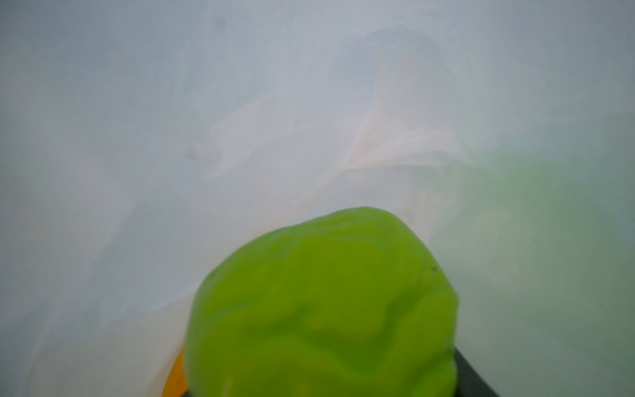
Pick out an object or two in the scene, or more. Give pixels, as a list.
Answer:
- green fruit (323, 301)

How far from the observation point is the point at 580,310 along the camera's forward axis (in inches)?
6.56
